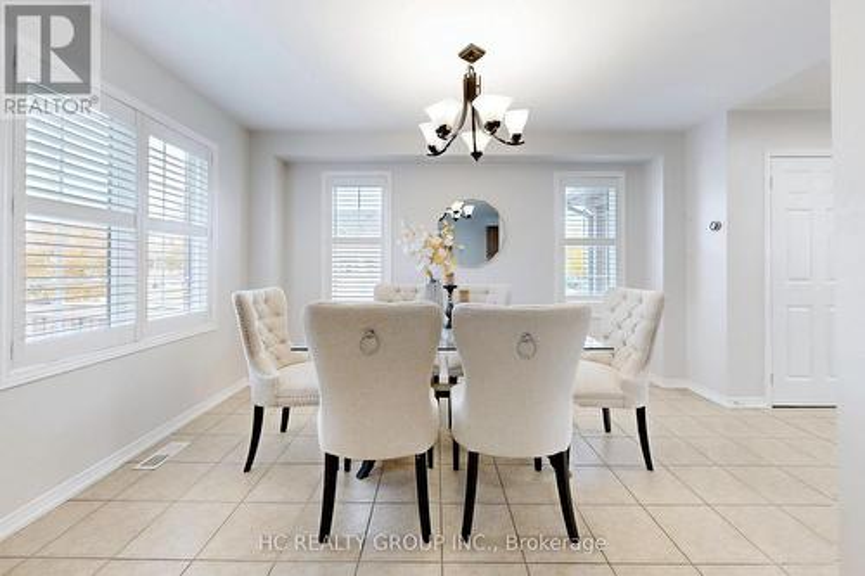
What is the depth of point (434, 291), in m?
3.000
